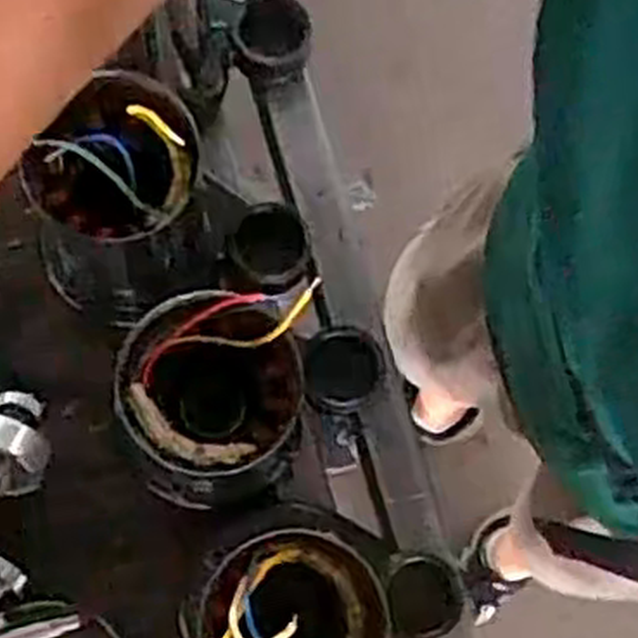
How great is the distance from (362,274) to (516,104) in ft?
1.18

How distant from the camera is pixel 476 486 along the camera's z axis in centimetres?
140.7

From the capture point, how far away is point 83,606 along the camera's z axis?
629 millimetres

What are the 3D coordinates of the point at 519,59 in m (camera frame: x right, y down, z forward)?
(0.307, -0.396, 1.556)

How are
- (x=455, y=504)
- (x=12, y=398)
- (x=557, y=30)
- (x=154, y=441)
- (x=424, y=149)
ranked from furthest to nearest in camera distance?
(x=424, y=149), (x=455, y=504), (x=12, y=398), (x=154, y=441), (x=557, y=30)

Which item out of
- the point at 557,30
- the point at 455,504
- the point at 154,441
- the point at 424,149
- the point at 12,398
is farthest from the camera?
the point at 424,149

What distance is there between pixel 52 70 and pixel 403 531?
1079 millimetres

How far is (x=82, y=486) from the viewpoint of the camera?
64.8 centimetres

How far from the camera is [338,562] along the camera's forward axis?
508 millimetres

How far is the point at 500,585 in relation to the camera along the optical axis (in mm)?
1339

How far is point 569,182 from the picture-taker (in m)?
0.41

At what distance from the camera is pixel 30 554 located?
24.74 inches

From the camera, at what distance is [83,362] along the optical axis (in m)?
0.66

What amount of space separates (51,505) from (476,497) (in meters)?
0.87

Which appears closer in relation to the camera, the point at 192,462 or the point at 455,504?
the point at 192,462

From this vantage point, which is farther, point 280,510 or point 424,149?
point 424,149

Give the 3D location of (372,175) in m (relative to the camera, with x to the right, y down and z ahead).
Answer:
(0.082, -0.218, 1.546)

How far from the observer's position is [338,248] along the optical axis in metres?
1.54

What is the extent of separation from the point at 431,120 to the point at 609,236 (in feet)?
3.96

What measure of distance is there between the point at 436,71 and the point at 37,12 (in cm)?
121.8

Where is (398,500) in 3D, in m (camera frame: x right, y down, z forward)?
(0.111, 0.254, 1.396)

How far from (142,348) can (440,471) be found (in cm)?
92.7
